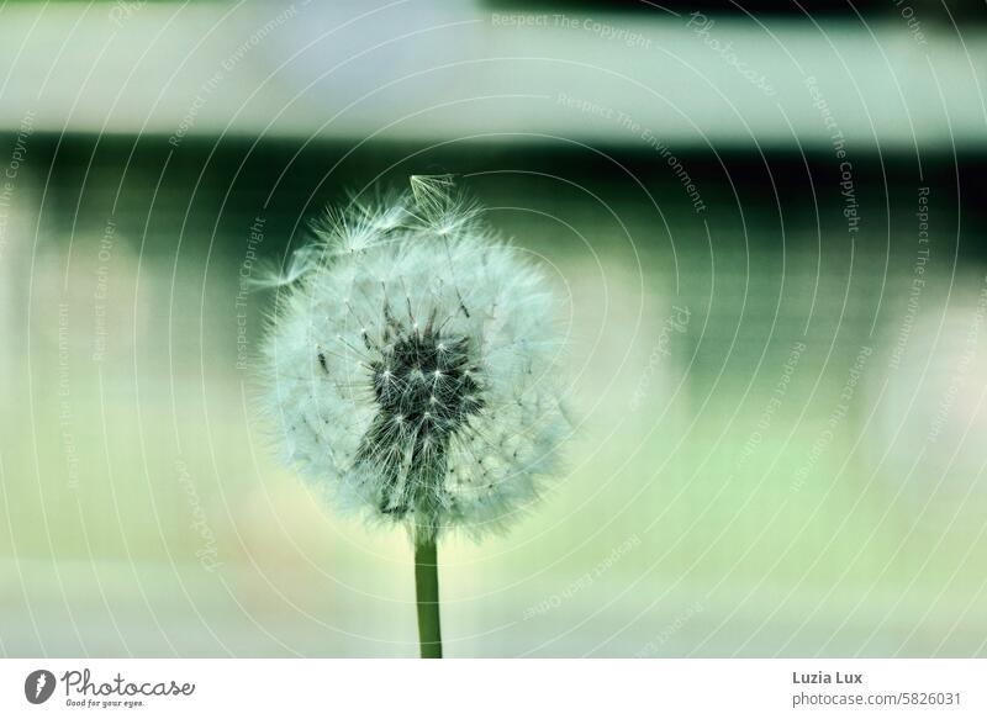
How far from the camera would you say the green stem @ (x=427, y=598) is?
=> 0.19 m.
